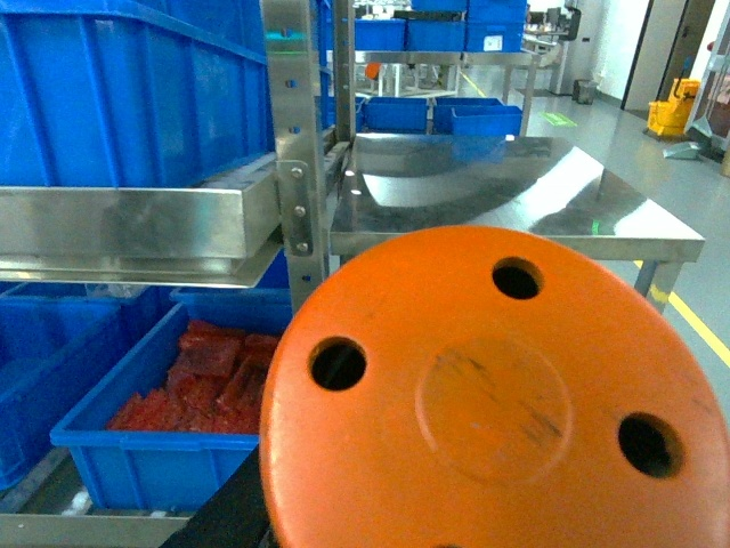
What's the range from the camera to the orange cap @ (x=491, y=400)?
approximately 7.2 centimetres

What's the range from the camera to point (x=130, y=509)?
approximately 74.5 centimetres

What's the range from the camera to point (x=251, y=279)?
approximately 48.0 centimetres

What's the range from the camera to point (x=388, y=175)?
approximately 91.2 centimetres

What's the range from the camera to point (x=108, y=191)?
approximately 41.8 centimetres

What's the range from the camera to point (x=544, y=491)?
approximately 6.4 centimetres

